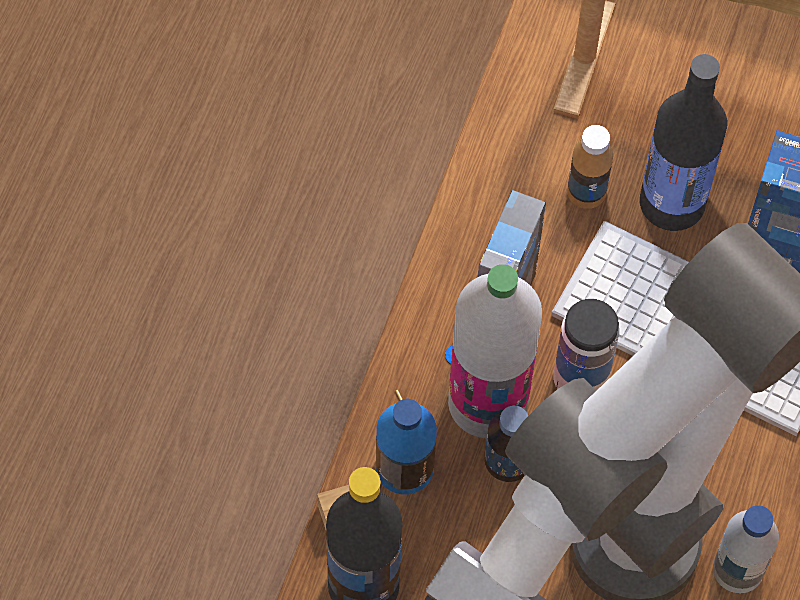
The range from the camera to the bottle at x=590, y=168 is 282 centimeters.
Depth comparison of the point at x=326, y=477 and the point at x=501, y=6: the farther is the point at x=501, y=6.
The z-distance from the camera to the point at x=619, y=467 is 238 centimeters.
Between the point at x=586, y=13 and the point at x=312, y=281, the more distant from the lens is the point at x=312, y=281.
The camera is separated from the point at x=487, y=268 by 267 centimeters.
